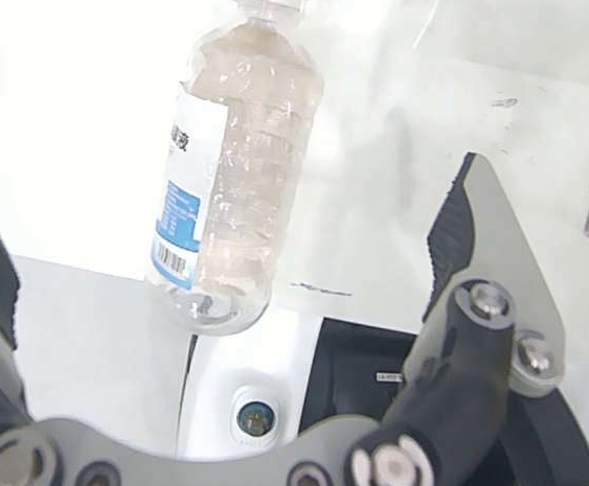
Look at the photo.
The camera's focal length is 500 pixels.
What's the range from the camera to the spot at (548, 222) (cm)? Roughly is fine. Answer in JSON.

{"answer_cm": 31}

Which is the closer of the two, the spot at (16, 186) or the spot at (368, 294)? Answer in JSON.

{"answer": "spot at (16, 186)"}

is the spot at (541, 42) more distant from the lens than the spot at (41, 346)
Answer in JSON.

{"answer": false}

